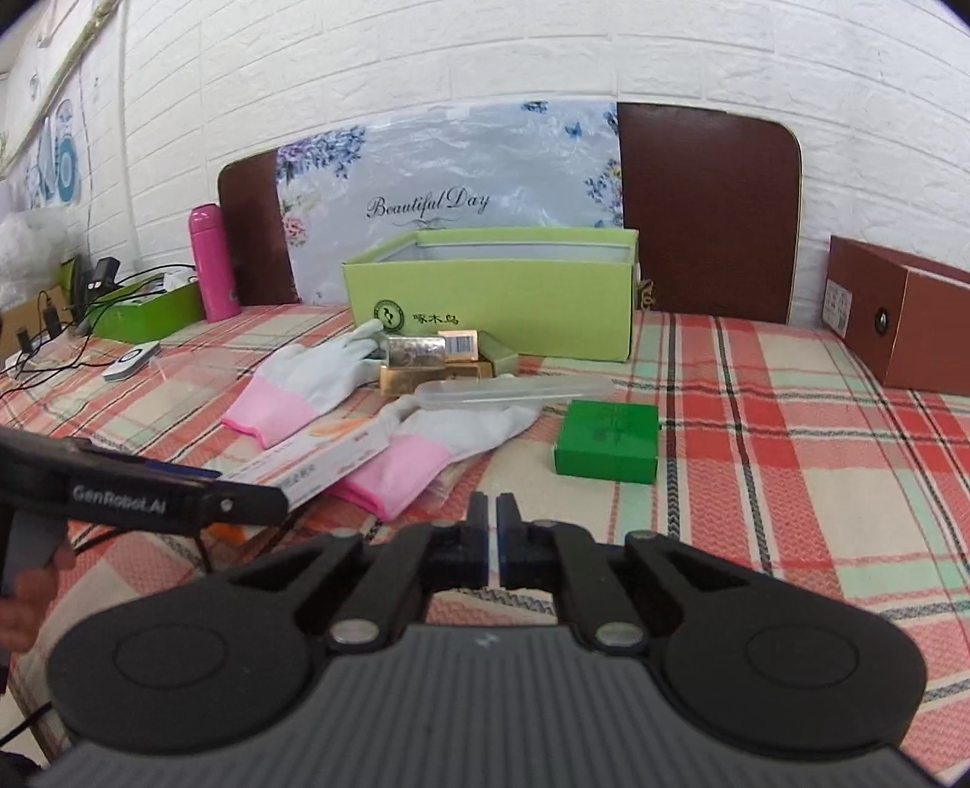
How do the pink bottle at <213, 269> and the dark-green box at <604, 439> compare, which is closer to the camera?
Between the pink bottle at <213, 269> and the dark-green box at <604, 439>, the one closer to the camera is the dark-green box.
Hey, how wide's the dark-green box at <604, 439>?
Edge to edge, the dark-green box at <604, 439> spans 0.059 meters.
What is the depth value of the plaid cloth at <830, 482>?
The z-distance from the camera to the plaid cloth at <830, 482> is 0.220 meters.
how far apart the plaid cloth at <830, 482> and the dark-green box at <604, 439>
A straight line from the plaid cloth at <830, 482> to the dark-green box at <604, 439> would be 0.156 meters long.
